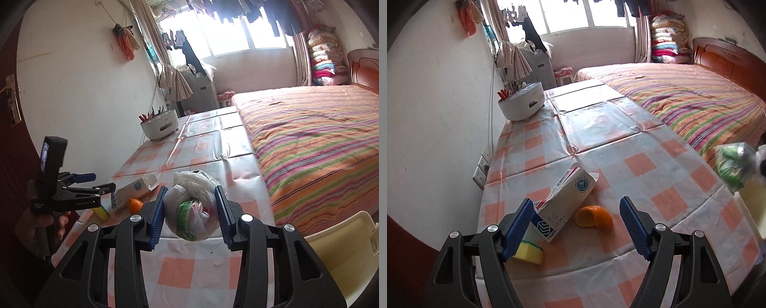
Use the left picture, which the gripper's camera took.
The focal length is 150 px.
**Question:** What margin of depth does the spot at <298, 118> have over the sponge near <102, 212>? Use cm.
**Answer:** The depth of the spot at <298, 118> minus the depth of the sponge near <102, 212> comes out to 16.5 cm.

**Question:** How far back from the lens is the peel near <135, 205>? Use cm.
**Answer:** In this image, the depth of the peel near <135, 205> is roughly 31.9 cm.

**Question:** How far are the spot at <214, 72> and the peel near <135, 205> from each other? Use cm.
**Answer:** The actual distance between the spot at <214, 72> and the peel near <135, 205> is close to 250.3 cm.

